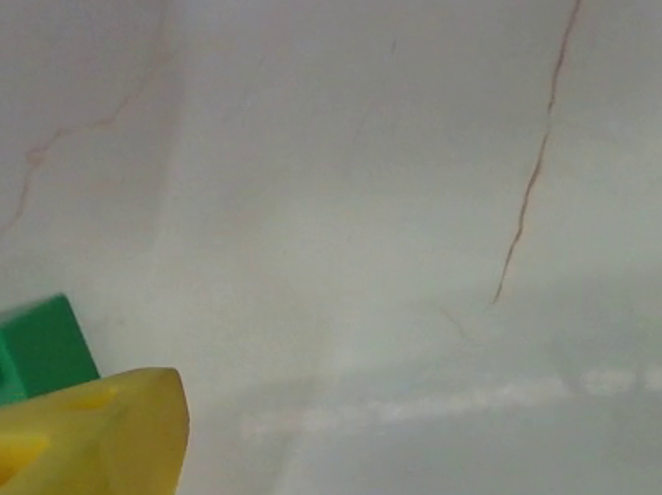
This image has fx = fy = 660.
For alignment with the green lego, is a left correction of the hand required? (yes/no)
Yes.

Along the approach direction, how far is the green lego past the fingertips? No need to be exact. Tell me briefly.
Roughly 0.03m.

